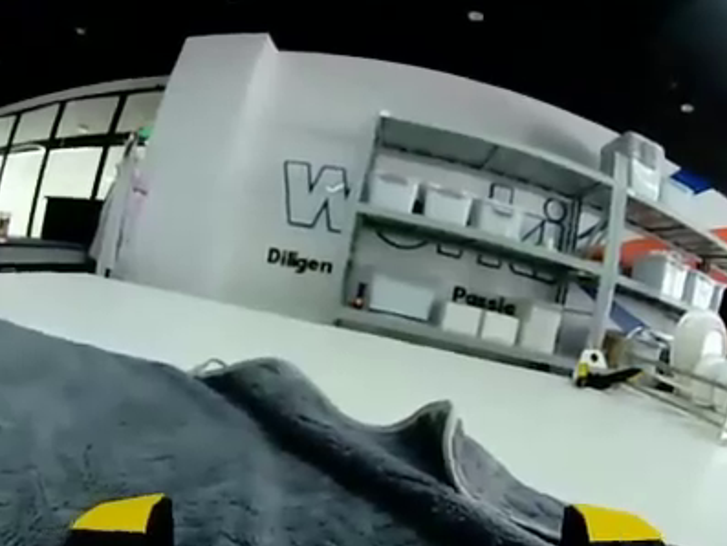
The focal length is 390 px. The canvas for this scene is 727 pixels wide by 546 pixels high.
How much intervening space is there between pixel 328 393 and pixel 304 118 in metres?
2.663

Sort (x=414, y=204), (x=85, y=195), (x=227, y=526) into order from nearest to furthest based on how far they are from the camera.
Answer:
1. (x=227, y=526)
2. (x=414, y=204)
3. (x=85, y=195)

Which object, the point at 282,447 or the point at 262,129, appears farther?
the point at 262,129

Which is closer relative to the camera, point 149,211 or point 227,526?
point 227,526

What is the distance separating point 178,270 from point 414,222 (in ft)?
5.294

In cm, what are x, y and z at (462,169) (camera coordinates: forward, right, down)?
(262.3, 69.1, -74.5)

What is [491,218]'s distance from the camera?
2.193m

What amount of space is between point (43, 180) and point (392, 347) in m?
4.643

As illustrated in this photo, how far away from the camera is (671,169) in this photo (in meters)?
2.590

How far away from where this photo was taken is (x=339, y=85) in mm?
2697

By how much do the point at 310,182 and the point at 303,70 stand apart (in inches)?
37.59

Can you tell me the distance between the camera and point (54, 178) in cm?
323.0

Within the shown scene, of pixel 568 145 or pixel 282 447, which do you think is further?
pixel 568 145

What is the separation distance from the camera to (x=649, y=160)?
1992 mm

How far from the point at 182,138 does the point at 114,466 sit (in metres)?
2.834

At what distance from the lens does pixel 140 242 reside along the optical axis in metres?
2.460

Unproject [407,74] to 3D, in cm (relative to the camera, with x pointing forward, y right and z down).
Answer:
(268.1, 33.1, -153.4)

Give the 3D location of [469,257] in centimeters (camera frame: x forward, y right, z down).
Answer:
(261.2, 73.0, -11.8)

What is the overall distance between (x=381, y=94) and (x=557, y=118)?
137.5 cm

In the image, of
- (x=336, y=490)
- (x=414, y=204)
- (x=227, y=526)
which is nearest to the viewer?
(x=227, y=526)

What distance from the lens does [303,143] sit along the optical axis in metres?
2.687

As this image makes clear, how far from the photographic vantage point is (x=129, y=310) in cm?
57.9

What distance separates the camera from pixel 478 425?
37.4 cm
